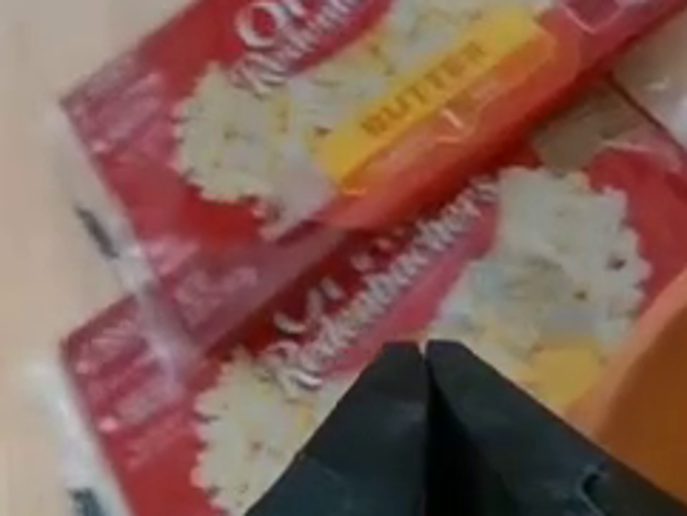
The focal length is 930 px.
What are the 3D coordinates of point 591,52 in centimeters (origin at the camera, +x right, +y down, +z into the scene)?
(5.7, -4.8, 21.3)

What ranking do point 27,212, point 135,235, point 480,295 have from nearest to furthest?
point 480,295
point 135,235
point 27,212

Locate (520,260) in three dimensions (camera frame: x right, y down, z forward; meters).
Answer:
(0.040, 0.001, 0.212)

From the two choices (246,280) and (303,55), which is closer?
(246,280)

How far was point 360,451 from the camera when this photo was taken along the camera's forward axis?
3.05 inches

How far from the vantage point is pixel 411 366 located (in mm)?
99

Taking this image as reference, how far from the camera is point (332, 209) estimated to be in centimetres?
21.7

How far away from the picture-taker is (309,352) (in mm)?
219

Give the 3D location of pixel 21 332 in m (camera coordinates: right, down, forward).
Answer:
(-0.090, 0.021, 0.257)

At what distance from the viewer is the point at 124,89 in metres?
0.257

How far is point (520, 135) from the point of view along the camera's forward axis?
0.219 m

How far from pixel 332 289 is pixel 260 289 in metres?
0.018

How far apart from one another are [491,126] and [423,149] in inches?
0.65

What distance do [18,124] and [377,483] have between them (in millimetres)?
240

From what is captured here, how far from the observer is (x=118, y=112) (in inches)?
10.01

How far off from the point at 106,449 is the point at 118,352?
24 millimetres

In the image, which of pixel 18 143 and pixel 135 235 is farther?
pixel 18 143

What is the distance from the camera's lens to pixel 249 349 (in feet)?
0.736

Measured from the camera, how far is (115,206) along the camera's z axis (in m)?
0.242

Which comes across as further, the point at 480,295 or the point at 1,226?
the point at 1,226

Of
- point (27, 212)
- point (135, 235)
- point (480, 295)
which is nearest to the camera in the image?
point (480, 295)

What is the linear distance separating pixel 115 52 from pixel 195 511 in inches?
5.58

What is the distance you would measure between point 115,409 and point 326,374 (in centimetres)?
5.5
